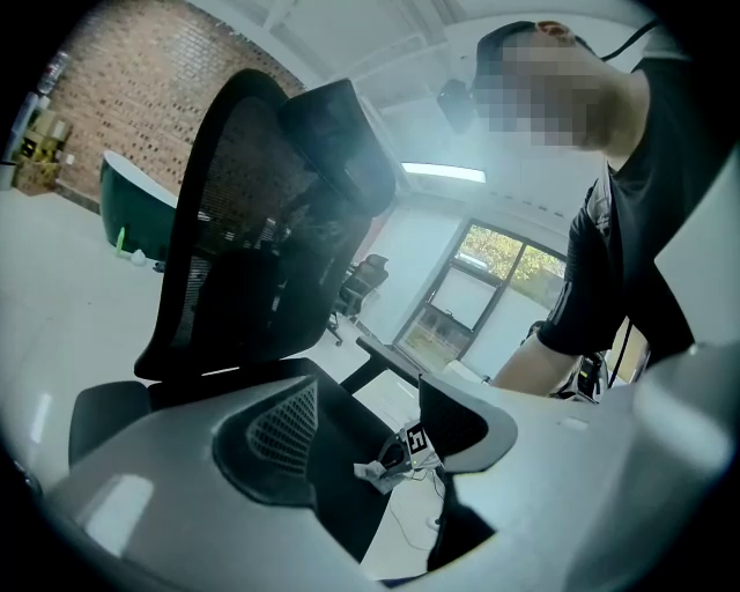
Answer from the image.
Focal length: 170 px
Compute the depth of the point at [260, 193] in camera coordinates. Tell me briefly.
Answer:
The range from the camera to the point at [260, 193] is 0.25 metres.
Tell me how far it is between the point at [260, 193] and the point at [391, 217]. Tell me briefly.
Answer:
Measured in 3D, the distance from the point at [260, 193] to the point at [391, 217] is 3.26 metres.
Distance of the point at [487, 263] from the lens? Tell me briefly.
Answer:
From where the picture was taken, the point at [487, 263] is about 2.39 metres away.
